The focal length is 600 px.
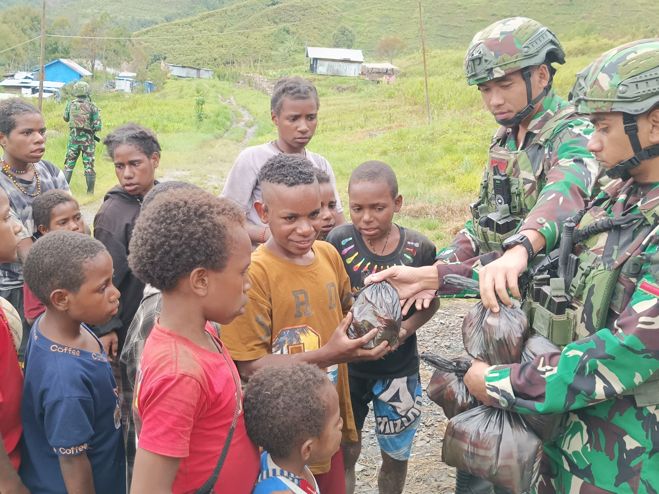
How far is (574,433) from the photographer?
2.24m

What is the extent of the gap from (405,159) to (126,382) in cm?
1327

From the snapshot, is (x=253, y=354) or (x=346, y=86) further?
(x=346, y=86)

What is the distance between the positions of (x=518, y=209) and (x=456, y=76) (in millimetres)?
29107

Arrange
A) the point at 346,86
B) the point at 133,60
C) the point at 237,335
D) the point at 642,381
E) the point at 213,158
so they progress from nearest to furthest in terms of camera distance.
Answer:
the point at 642,381
the point at 237,335
the point at 213,158
the point at 346,86
the point at 133,60

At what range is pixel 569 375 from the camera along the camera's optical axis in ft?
6.63

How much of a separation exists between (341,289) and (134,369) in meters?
0.98

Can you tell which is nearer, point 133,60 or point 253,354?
point 253,354

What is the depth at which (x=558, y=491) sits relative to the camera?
233 centimetres

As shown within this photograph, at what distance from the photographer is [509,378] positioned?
2.12 metres

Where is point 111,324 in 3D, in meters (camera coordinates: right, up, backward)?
(-1.18, -0.42, -3.17)

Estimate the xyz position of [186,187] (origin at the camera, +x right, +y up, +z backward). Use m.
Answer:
(-0.51, 0.21, -2.09)

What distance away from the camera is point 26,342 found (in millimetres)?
3237

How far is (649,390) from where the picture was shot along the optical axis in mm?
2073

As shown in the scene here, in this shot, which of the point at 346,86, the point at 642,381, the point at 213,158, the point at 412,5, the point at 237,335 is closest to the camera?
the point at 642,381

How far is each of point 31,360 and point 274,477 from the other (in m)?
0.98

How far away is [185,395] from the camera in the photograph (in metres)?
1.58

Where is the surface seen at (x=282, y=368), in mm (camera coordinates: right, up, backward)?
(-150, -383, -1901)

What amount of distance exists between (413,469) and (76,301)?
257cm

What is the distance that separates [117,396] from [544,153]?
7.02 ft

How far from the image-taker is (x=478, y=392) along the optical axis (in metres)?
2.21

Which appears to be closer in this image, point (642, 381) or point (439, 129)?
point (642, 381)

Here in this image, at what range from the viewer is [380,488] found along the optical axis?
3147 millimetres
